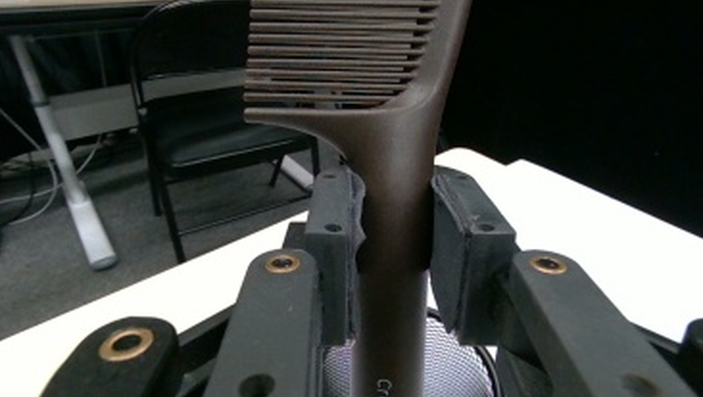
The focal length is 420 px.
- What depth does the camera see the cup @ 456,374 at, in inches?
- Close to 8.5 in.
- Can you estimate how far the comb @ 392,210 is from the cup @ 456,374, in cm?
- Somewhere around 15.4 cm.
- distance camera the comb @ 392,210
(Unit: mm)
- It's about 100 mm away.
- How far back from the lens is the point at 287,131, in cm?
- Estimated at 113.0 cm.
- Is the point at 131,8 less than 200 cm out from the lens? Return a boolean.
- true
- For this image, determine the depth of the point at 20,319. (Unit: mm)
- It's roughly 1093 mm from the lens.
